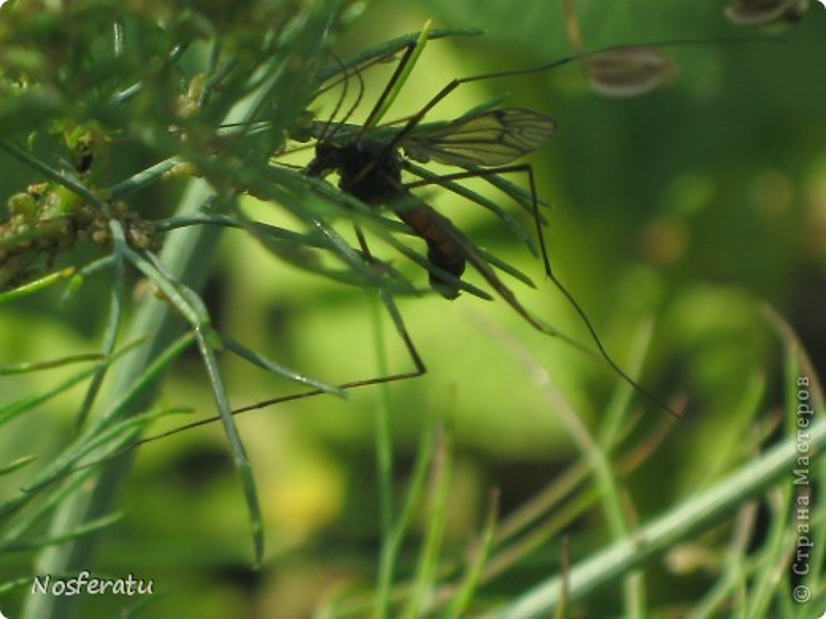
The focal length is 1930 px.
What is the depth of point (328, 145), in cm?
15.1
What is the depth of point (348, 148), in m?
0.150
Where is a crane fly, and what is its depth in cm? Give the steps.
Pixel: (475, 156)
Edge pixels: (75, 470), (747, 42)
Size in the image = sqrt((747 - 75)^2 + (470 - 42)^2) = 797 px
Physical size ≈ 6.3 cm
Depth = focal length * physical size / size in the image = 1930 * 6.3 / 797 = 15.3 cm
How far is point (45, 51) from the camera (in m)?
0.121
